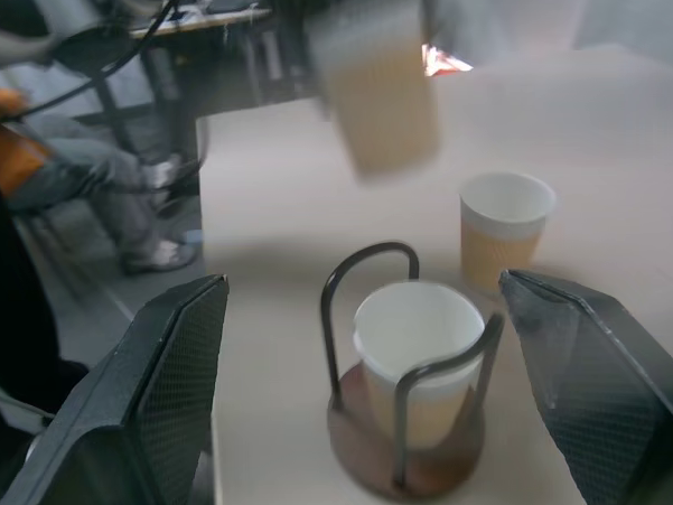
In the real scene, the spot at column 100, row 400 and the spot at column 101, row 29 are separated by 33 centimeters, point to point.
Of the spot at column 212, row 256 and the spot at column 533, row 307, the one in front from the camera's view is the spot at column 533, row 307.
In this image, the depth of the spot at column 101, row 29 is roughly 30 centimeters.
A string stretched from the spot at column 586, row 473 to the spot at column 533, row 307 would measure 3 centimeters.
The camera sees the spot at column 100, row 400 at a depth of 6 centimeters.
